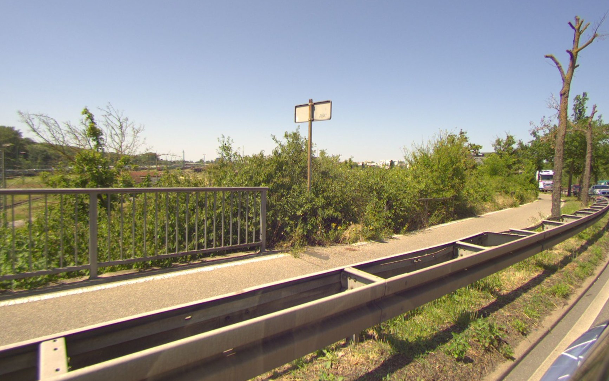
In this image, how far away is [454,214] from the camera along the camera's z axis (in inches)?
461

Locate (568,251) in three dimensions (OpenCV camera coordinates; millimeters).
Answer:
(4847, 1069, 6590)

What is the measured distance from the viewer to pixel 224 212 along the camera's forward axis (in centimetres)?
507

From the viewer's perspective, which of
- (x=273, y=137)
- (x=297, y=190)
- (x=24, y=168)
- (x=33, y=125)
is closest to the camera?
(x=297, y=190)

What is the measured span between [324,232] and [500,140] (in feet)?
134

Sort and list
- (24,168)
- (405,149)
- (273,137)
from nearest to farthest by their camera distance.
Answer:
(273,137), (24,168), (405,149)

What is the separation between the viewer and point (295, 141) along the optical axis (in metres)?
7.80

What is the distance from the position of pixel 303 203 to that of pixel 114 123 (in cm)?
626

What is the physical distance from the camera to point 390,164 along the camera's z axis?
9.23 m

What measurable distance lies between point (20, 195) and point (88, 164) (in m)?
5.26

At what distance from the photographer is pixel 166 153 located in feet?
30.7

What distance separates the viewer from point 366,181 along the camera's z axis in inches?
313

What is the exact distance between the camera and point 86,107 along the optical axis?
9.06 metres

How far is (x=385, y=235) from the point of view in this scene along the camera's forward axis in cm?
723

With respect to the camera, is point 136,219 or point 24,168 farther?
point 24,168

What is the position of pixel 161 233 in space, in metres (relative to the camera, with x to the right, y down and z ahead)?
(-1.92, 0.55, 4.63)

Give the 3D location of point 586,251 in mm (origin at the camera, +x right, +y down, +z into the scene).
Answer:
(5296, 1104, 6762)

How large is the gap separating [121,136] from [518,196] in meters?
21.0

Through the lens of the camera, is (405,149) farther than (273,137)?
Yes

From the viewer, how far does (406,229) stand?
26.9 ft

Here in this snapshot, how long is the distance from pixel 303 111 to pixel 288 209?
1.90 metres

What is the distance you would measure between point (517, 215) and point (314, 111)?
10615mm
